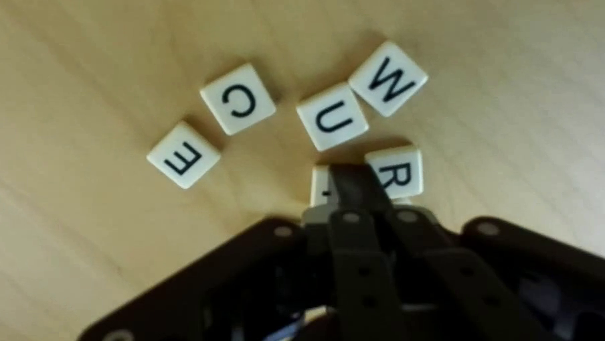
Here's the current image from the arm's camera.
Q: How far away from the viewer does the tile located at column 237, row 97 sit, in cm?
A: Roughly 15.6cm from the viewpoint.
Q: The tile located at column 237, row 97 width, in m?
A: I'd estimate 0.019m.
